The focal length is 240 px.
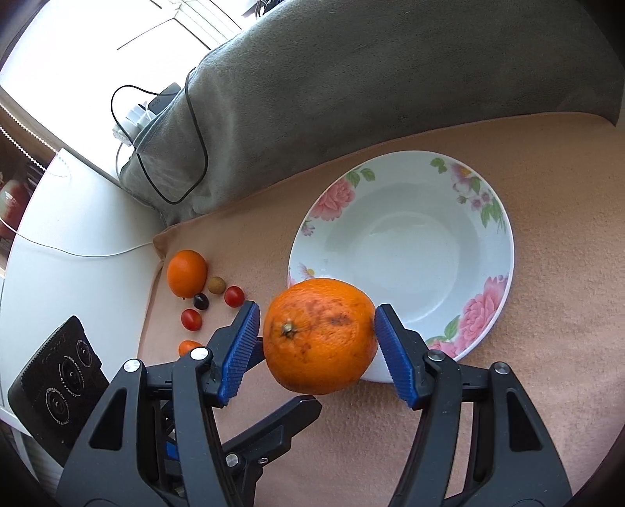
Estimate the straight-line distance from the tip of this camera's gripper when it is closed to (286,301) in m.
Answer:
0.018

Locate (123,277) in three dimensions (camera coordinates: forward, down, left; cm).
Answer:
(41.1, 6.9, 42.5)

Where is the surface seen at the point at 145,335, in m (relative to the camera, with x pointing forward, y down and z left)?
(0.417, 0.200, 0.380)

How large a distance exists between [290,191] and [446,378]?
28.0 centimetres

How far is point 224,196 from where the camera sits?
1.108ft

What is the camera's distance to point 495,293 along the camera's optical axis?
11.2cm

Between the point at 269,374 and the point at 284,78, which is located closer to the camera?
the point at 284,78

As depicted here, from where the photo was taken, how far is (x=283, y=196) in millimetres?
313

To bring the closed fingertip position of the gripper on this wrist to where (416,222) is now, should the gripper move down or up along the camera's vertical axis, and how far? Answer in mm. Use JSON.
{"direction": "up", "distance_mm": 57}

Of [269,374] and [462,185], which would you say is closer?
[462,185]

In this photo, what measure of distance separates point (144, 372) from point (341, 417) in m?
0.151

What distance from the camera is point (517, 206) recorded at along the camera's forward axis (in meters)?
0.140

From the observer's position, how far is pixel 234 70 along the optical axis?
16.6 centimetres

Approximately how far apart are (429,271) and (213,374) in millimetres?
157

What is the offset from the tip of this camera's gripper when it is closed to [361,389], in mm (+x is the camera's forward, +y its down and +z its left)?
(28, 72, -35)

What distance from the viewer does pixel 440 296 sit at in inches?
5.95

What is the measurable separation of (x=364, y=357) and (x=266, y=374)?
0.140 meters

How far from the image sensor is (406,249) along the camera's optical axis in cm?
18.5

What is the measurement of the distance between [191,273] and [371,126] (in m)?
0.311

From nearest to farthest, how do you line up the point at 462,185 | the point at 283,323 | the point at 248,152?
the point at 283,323 → the point at 462,185 → the point at 248,152

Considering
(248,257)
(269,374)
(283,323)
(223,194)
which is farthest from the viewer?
(223,194)

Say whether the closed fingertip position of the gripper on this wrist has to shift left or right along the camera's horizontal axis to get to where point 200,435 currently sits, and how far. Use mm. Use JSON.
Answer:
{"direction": "left", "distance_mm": 29}

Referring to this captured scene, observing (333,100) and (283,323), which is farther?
(333,100)

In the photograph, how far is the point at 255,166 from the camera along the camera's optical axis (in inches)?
10.77

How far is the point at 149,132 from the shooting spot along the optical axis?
0.241 metres

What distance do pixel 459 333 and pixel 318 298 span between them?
89 mm

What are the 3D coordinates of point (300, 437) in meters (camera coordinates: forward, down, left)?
(0.158, 0.164, 0.012)
